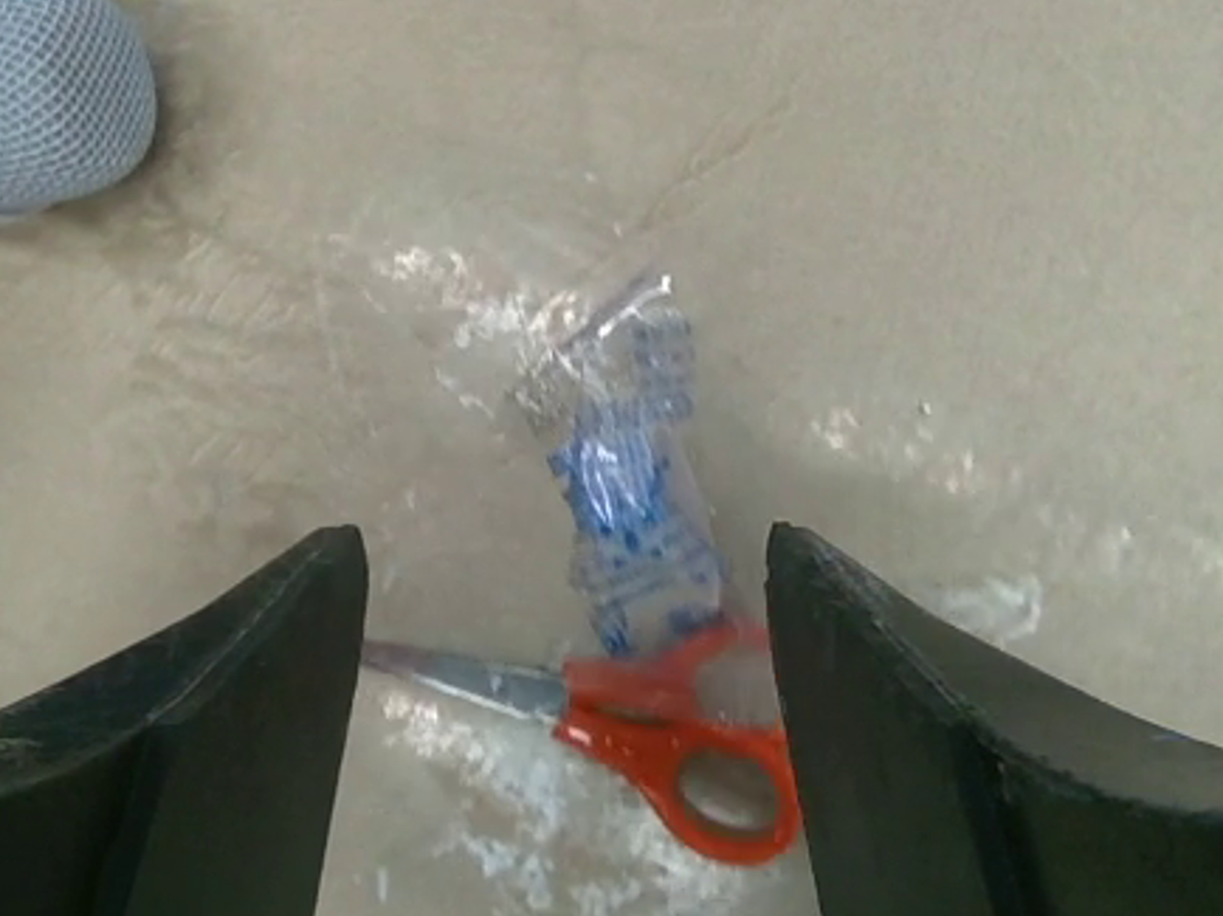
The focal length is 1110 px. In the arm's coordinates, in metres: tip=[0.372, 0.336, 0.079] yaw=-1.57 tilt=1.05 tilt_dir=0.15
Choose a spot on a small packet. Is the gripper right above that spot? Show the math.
Small packet: at (610, 395)
Spot straight below the gripper: (608, 560)
Gap right in the picture ≈ -0.004 m
Gap up in the picture ≈ 0.030 m
Picture right, in the arm's axes = (cos(yaw), sin(yaw)) = (cos(-1.57), sin(-1.57)) = (0.001, -1.000)
Picture up, in the arm's axes = (-sin(yaw), cos(yaw)) = (1.000, 0.001)
Move = gap right · picture right + gap up · picture up = -0.004 · (0.001, -1.000) + 0.030 · (1.000, 0.001) = (0.030, 0.004) m
Goal = tip + move = (0.372, 0.336) + (0.030, 0.004) = (0.402, 0.340) m
Length of the move = √(0.030² + 0.004²) = 0.030 m
Lined up (within 0.02 m)? 0.030 ≥ 0.02, so no
